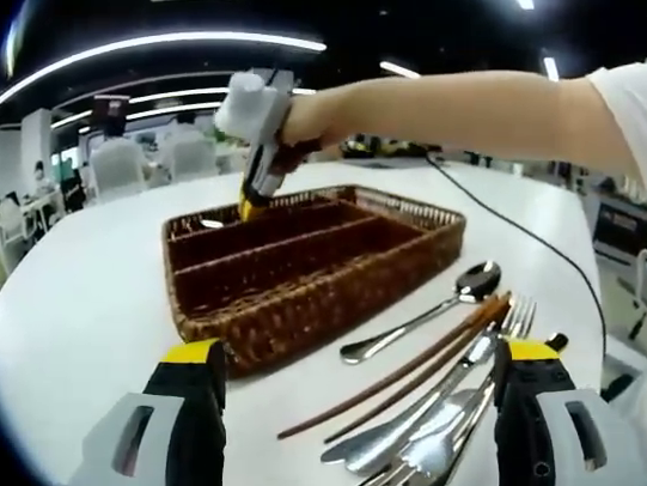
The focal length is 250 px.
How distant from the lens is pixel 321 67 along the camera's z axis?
323.6 cm

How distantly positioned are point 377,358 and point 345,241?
156mm

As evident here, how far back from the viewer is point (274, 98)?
0.228 metres

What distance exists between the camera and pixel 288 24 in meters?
2.303

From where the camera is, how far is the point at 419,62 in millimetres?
3004

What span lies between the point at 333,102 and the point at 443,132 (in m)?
0.116

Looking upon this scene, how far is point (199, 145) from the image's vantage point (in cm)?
177.4

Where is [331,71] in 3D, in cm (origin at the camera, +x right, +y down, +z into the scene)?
(7.1, -262.0, 324.9)

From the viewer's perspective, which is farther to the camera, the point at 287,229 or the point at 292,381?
the point at 287,229

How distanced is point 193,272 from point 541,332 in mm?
325

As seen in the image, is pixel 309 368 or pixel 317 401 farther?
pixel 309 368

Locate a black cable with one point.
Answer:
[545,243]

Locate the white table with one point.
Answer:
[81, 299]

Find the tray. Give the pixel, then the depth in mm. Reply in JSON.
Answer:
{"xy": [295, 335], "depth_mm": 179}

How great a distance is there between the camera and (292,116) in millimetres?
250

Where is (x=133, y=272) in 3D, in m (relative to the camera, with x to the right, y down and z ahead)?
(-0.263, 0.042, 0.275)

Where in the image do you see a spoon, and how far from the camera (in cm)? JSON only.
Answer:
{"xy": [417, 323], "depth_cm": 20.3}

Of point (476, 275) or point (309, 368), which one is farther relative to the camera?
point (476, 275)

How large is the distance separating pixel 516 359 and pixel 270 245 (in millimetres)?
221

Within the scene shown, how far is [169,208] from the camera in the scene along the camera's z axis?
538 millimetres

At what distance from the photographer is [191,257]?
0.271 m
